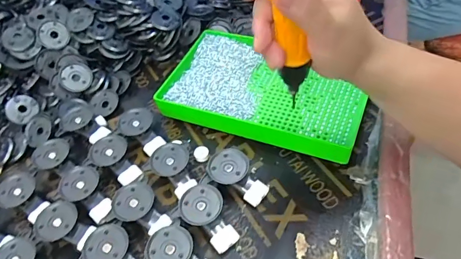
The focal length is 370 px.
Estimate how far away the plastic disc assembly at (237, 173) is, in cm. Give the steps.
Edges: (212, 156), (268, 192)
True span ≈ 7.2 cm
Apparent span = √((268 − 212)² + (192 − 156)²) = 67 px
Distance = focal length × true span / apparent span = 370 × 7.2 / 67 = 39.8 cm
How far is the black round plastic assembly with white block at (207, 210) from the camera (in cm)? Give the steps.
Edges: (178, 186), (235, 243)
True span ≈ 8.1 cm
Apparent span = √((235 − 178)² + (243 − 186)²) = 81 px
Distance = focal length × true span / apparent span = 370 × 8.1 / 81 = 37.0 cm
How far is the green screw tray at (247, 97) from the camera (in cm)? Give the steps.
Edges: (173, 70), (361, 120)
True span ≈ 24.6 cm
Apparent span = √((361 − 173)² + (120 − 70)²) = 195 px
Distance = focal length × true span / apparent span = 370 × 24.6 / 195 = 46.7 cm
